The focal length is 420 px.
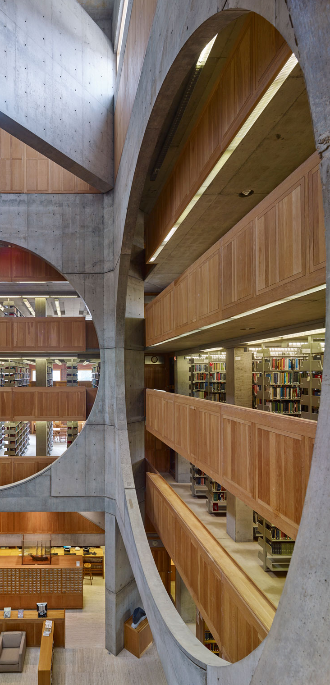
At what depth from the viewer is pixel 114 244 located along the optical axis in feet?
34.1

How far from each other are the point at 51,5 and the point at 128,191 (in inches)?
154

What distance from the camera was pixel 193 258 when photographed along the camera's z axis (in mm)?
10084

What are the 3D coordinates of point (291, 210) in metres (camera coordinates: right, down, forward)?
(0.98, -1.03, 3.31)

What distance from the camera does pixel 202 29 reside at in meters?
3.63

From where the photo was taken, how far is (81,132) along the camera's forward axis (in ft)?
29.7

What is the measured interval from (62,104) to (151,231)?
3.04 m

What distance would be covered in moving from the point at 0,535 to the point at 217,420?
34.4ft

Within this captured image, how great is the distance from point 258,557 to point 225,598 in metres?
1.62

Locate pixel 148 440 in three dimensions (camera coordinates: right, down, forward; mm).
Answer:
(-595, 3431, 14893)

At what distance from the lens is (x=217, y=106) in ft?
16.1

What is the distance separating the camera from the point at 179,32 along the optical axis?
13.4 ft

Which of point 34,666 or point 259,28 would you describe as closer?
point 259,28

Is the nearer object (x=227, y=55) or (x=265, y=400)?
(x=227, y=55)

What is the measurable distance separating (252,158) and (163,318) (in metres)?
3.96

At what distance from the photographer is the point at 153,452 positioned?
14938 mm

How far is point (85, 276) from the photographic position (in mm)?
10631

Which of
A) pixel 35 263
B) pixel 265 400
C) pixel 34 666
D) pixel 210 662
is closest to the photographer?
pixel 210 662

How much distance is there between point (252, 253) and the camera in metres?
4.06

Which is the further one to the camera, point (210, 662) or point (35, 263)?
point (35, 263)

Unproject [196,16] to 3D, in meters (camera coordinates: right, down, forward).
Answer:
(0.27, -2.75, 3.60)

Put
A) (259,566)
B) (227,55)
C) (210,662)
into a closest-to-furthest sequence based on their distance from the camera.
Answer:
1. (210,662)
2. (227,55)
3. (259,566)

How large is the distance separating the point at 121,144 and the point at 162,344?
14.5ft
